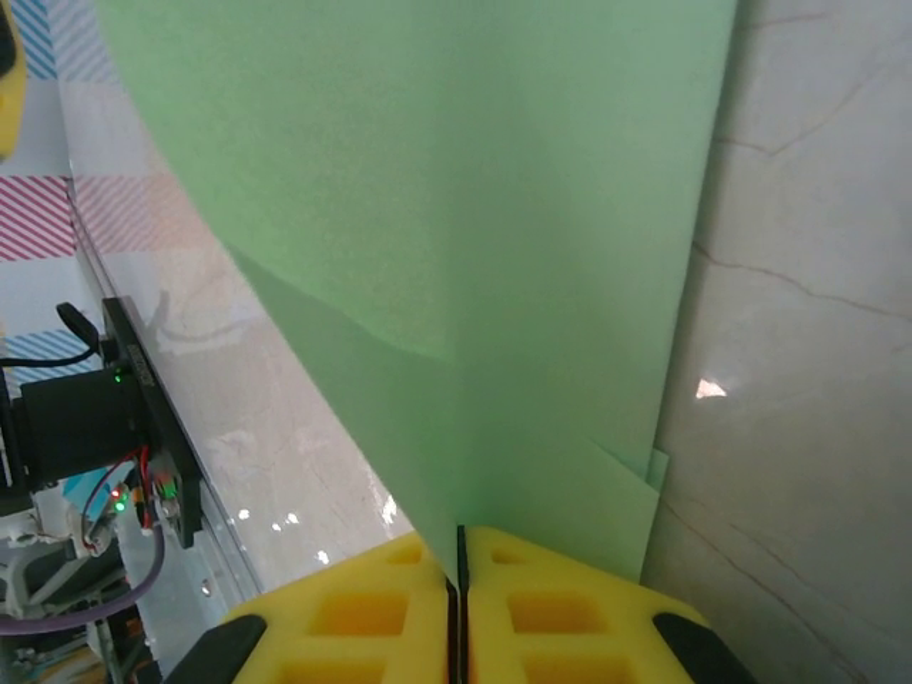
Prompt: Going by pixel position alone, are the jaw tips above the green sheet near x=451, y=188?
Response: no

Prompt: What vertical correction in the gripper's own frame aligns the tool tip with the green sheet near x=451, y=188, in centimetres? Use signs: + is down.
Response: -6

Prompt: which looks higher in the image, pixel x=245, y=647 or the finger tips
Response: the finger tips

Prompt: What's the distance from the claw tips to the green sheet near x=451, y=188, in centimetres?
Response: 6

